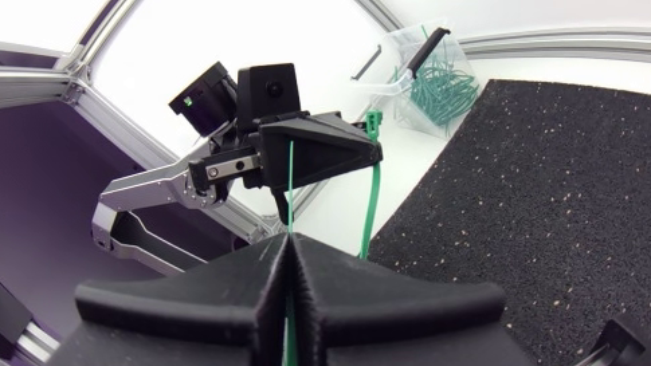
Operator: So how far away from us is the spot at pixel (295,114) in this picture? Answer in inches. Format: JSON
Robot: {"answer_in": 10}
Operator: Give me the range from the camera to the spot at pixel (345,69). Answer in inches. Format: JSON
Robot: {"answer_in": 33}
Operator: How far is the spot at pixel (82,142) beyond the spot at pixel (368,14) as seen from the camera? Answer in inches. Format: JSON
Robot: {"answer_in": 43}
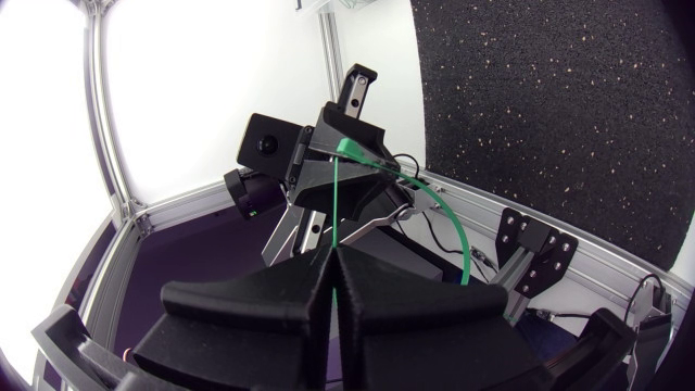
Operator: So how far away from us is the spot at pixel (313,91) in this picture? Answer in inches. Format: JSON
Robot: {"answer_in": 30}
Operator: Give me the range from the camera to the spot at pixel (436,162). Answer in inches. Format: JSON
Robot: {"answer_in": 20}
Operator: How far is the spot at pixel (228,128) beyond the spot at pixel (432,154) as seen from the camera? Answer in inches. Format: JSON
Robot: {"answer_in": 6}
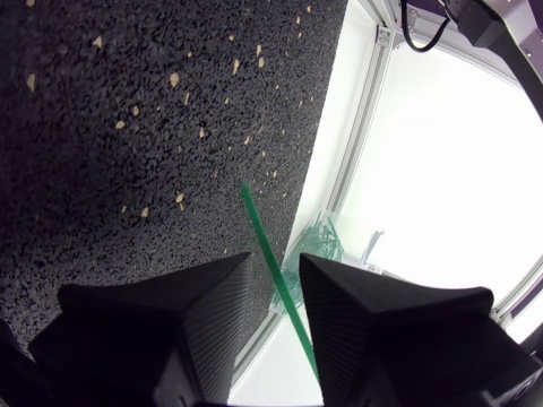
Operator: So how far away from us is the spot at pixel (454,167) in this picture? Answer in inches. Format: JSON
Robot: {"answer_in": 21}
Operator: Give me the range from the camera to the spot at pixel (473,204). Answer in inches. Format: JSON
Robot: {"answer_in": 21}
Operator: How far is the spot at pixel (449,128) beyond the spot at pixel (204,139) as seen from the camera? Answer in inches. Format: JSON
Robot: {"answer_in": 15}
